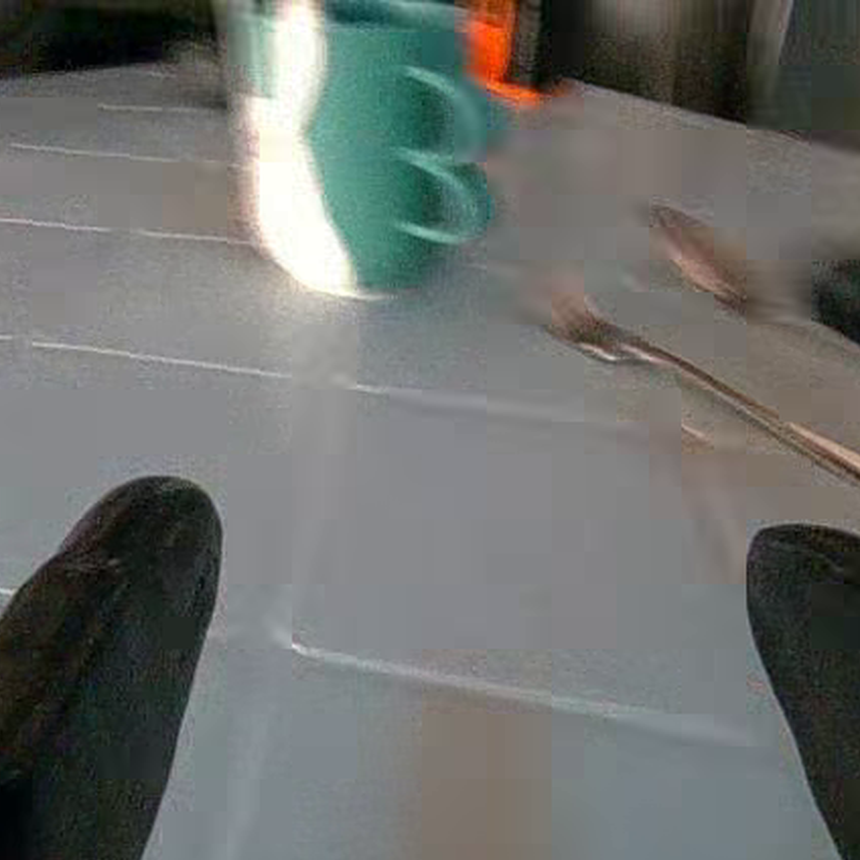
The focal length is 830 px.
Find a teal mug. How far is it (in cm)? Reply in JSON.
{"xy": [370, 126], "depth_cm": 27.5}
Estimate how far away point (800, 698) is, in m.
0.089
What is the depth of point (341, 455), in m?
0.237
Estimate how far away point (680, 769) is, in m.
0.157
